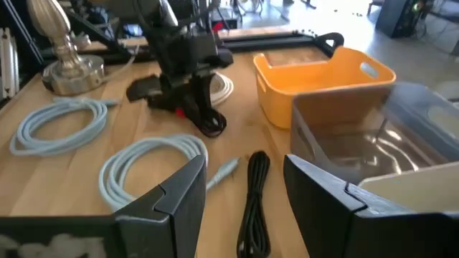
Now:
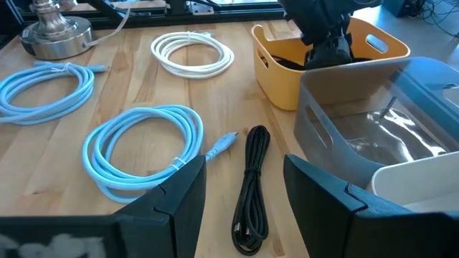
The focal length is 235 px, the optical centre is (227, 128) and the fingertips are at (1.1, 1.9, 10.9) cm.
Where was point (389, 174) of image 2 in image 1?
[375, 186]
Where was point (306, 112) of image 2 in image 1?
[298, 133]
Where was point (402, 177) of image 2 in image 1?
[390, 190]
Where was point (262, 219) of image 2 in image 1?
[264, 238]
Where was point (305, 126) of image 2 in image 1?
[299, 146]
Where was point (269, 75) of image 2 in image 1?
[268, 100]
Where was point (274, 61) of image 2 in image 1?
[270, 86]
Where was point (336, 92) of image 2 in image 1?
[330, 114]
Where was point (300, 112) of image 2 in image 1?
[293, 133]
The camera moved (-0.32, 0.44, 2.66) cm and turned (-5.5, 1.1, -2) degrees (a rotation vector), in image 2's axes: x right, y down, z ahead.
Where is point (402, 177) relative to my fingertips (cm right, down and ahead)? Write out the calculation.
In image 1: (390, 190)
Lens distortion: small
Without the rotation = (390, 190) rotated by (5.5, -1.1, 2) degrees = (378, 171)
Disparity in x = 378 - 402 = -24 px
Pixels from centre = 378 - 227 = 151 px
Depth = (focal length * move right - pixels from centre * move ahead) / disparity = (235 * (-0.32) - 151 * 2.66) / (-24) = (-75.2 - 401.66) / (-24) = -476.86 / (-24) = 19.9 cm
Right of the camera: about 15.0 cm
Down from the camera: about 4.2 cm
Offset = (right, down, depth) - fingertips = (15.0, 4.2, 19.9) - (1.1, 1.9, 10.9) = (13.9, 2.3, 9.0) cm
Between the fingers? no
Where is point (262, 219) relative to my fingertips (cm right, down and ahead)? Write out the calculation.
In image 1: (264, 238)
Lens distortion: small
Without the rotation = (264, 238) rotated by (5.5, -1.1, 2) degrees = (255, 212)
Disparity in x = 255 - 262 = -7 px, too small to triangulate
Estimated depth: about 21.7 cm
Right of the camera = (x - centre x) * depth / focal length = (262 - 227) * 21.7 / 235 = 3.2 cm
Down from the camera = (y - centre y) * depth / focal length = (219 - 128) * 21.7 / 235 = 8.4 cm
Offset = (right, down, depth) - fingertips = (3.2, 8.4, 21.7) - (1.1, 1.9, 10.9) = (2.1, 6.5, 10.8) cm
Between the fingers? no
